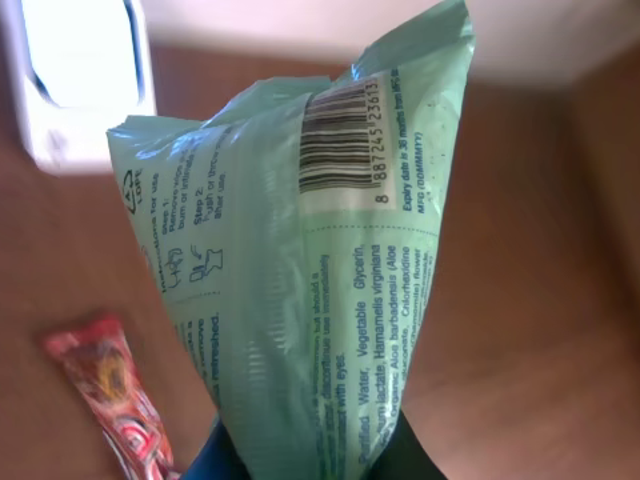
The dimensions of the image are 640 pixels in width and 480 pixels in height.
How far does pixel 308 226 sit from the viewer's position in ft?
0.23

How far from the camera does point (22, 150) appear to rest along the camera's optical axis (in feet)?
1.11

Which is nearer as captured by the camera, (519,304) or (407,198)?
(407,198)

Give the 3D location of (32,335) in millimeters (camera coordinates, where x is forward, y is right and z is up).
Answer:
(308, -207, -69)

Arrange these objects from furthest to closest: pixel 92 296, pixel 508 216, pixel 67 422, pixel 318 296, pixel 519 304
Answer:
pixel 508 216
pixel 519 304
pixel 92 296
pixel 67 422
pixel 318 296

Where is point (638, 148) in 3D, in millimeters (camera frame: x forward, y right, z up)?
(739, 546, 157)

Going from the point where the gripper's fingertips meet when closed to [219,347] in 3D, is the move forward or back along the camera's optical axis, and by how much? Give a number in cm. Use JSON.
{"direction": "back", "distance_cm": 2.6}

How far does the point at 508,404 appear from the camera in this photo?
20.39 inches

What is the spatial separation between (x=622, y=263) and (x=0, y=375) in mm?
866

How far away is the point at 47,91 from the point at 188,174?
0.947 feet

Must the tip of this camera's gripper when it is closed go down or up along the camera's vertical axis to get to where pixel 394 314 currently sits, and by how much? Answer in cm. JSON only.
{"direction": "up", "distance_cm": 2.3}

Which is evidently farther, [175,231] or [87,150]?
[87,150]

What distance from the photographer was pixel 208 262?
0.07 metres

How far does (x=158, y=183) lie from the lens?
0.08m

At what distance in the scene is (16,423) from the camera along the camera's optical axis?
290mm

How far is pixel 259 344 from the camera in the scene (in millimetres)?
67

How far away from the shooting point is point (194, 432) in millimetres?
343

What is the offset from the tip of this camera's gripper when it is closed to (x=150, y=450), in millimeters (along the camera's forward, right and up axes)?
(229, -127, -125)

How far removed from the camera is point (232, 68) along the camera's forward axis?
0.46m

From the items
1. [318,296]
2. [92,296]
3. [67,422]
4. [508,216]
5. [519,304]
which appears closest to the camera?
[318,296]

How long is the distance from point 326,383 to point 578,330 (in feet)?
2.25

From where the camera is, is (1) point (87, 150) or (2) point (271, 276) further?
(1) point (87, 150)

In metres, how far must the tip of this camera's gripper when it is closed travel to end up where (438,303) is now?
0.44

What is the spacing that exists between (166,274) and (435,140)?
0.05 metres

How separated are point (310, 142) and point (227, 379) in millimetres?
41

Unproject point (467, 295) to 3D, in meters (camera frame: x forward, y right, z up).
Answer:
(0.534, 0.182, -0.068)

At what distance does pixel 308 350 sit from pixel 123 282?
0.32 meters
